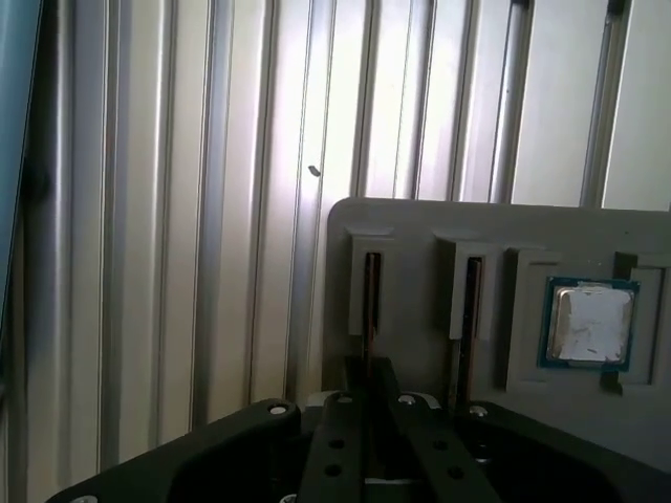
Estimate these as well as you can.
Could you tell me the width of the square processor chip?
~35 mm
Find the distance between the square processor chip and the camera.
~158 mm
